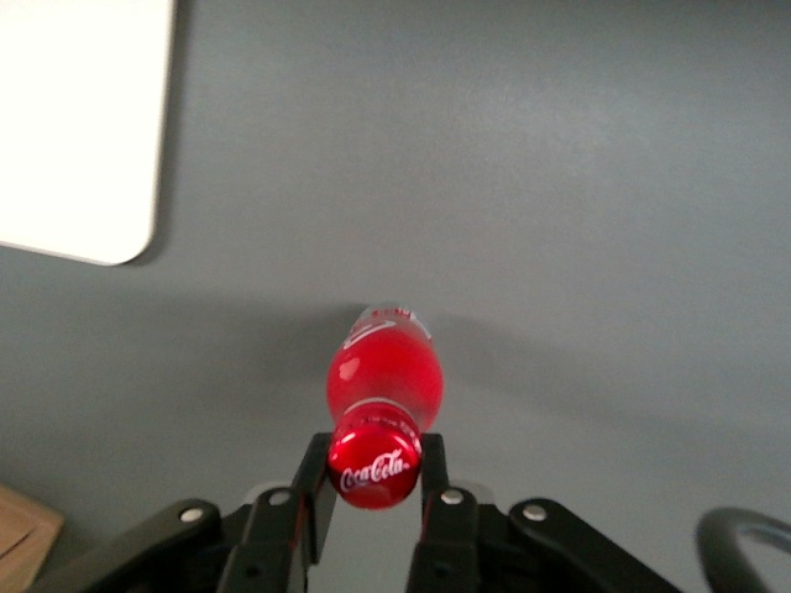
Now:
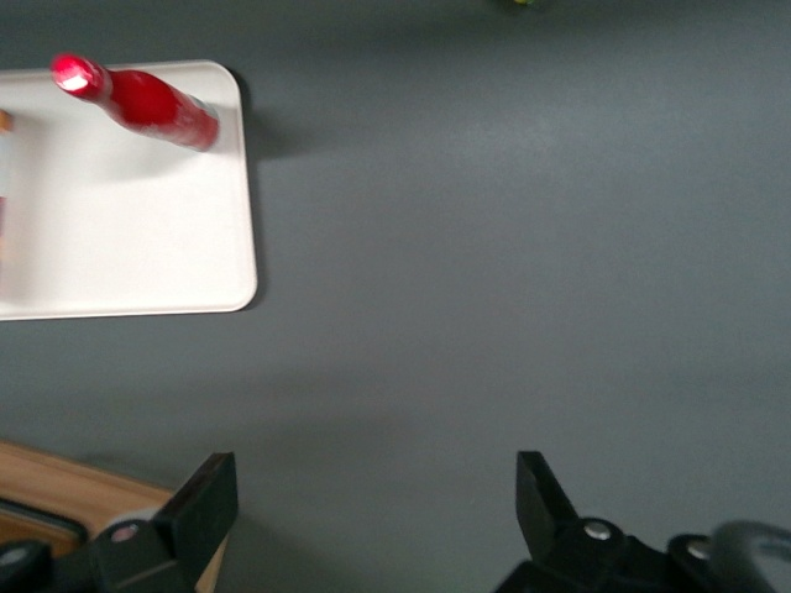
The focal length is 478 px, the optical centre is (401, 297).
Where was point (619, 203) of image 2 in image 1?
[672, 247]
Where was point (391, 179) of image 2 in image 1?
[373, 136]
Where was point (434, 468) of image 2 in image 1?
[341, 530]
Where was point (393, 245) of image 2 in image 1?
[355, 227]
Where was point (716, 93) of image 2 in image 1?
out of view
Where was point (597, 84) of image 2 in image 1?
[689, 76]
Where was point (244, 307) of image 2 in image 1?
[130, 261]
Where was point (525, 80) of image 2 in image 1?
[593, 45]
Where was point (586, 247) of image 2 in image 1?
[612, 295]
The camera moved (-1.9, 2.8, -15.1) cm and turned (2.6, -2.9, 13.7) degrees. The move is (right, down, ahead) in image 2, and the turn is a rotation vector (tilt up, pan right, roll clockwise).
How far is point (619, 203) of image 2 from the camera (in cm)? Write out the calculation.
In image 1: (672, 247)
Lens distortion: small
Corrected for the turn = (672, 247) rotated by (-2.6, 2.9, -13.7) degrees = (685, 200)
Shift in x = 685 - 619 = 66 px
Pixels from centre = 685 - 401 = 284 px
Depth = (focal length * move right - pixels from centre * move ahead) / shift = (478 * (-1.9) - 284 * (-15.1)) / 66 = (-908.2 - (-4288.4)) / 66 = 3380.2 / 66 = 51.2 cm
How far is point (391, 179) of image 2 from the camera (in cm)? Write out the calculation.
In image 1: (373, 136)
Lens distortion: small
Corrected for the turn = (373, 136) rotated by (-2.6, 2.9, -13.7) degrees = (363, 168)
Shift in x = 363 - 391 = -28 px
Pixels from centre = 363 - 401 = -38 px
Depth = (focal length * move right - pixels from centre * move ahead) / shift = (478 * (-1.9) - (-38) * (-15.1)) / (-28) = (-908.2 - 573.8) / (-28) = -1482 / (-28) = 52.9 cm
